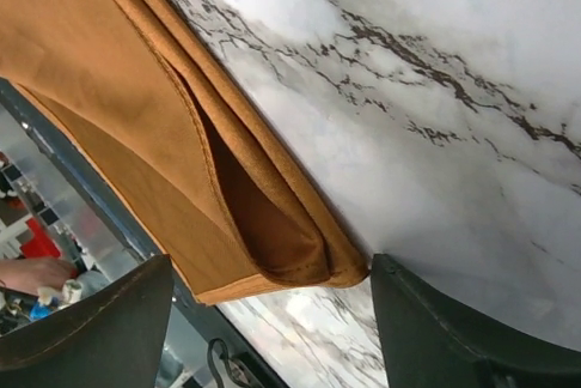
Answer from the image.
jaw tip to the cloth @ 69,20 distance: 14.5 cm.
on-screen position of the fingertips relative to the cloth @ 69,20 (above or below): Below.
